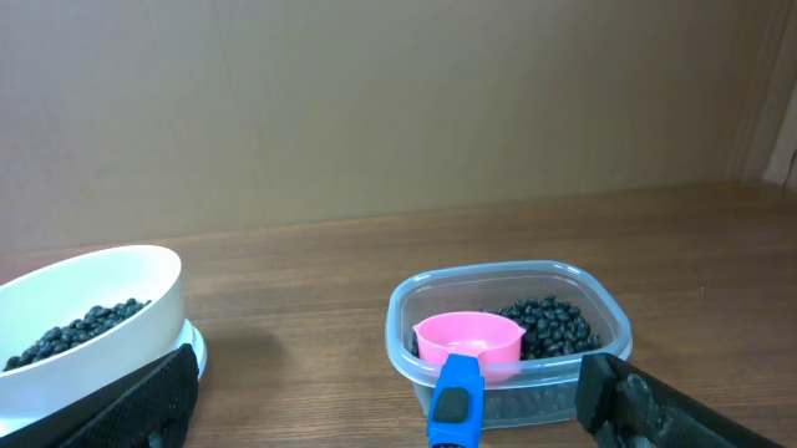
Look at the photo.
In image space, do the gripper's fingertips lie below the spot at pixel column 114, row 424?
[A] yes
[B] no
B
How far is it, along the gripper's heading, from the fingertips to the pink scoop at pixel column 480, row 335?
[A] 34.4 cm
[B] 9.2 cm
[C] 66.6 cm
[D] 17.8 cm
D
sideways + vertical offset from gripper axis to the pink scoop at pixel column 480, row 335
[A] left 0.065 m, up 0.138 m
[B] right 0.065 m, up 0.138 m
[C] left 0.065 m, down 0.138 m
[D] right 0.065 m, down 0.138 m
D
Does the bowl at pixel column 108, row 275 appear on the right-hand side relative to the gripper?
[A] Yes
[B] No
B
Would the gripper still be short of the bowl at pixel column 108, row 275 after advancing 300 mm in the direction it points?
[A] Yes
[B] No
B
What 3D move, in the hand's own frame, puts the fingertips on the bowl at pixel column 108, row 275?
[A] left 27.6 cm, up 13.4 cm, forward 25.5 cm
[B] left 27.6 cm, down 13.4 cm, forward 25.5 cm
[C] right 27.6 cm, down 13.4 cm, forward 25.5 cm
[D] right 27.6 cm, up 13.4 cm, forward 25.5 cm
B
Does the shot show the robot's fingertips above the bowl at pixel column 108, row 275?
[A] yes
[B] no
B
